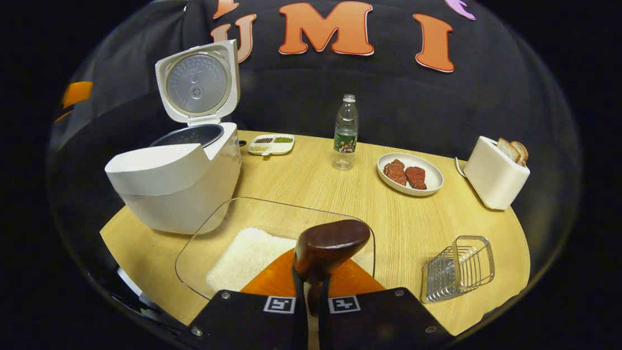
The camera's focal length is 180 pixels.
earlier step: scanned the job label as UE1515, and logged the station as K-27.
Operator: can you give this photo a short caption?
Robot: kitchen items on a wooden table
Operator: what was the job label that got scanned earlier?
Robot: the job label was scanned as UE1515.
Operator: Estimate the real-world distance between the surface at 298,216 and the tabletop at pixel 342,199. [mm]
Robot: 108 mm
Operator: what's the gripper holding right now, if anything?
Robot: something with a dark brown, rounded end
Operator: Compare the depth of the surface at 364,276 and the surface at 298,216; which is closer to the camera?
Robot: the surface at 364,276
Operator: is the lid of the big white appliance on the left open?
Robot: yes, it's open
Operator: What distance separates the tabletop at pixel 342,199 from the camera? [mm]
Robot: 385 mm
